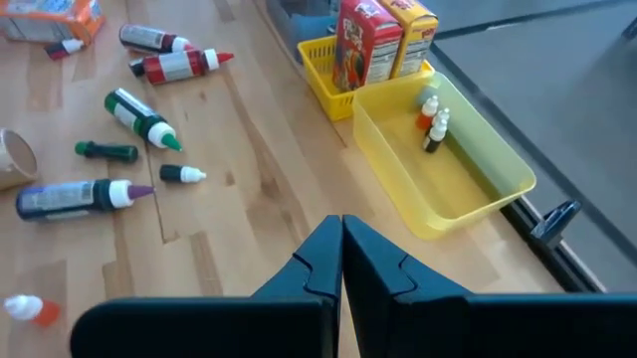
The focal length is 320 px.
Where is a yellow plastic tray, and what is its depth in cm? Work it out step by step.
Location: (450, 185)
Edges: (379, 179), (481, 116)
Size in pixels = sqrt((481 - 379)^2 + (179 - 116)^2) = 120 px
Actual size ≈ 13.6 cm
Distance from the camera = focal length * actual size / size in pixels = 320 * 13.6 / 120 = 36.3 cm
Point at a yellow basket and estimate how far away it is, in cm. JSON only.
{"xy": [317, 50], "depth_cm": 43.8}
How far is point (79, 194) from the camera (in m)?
0.312
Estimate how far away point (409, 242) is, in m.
0.342
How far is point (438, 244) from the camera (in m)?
0.343
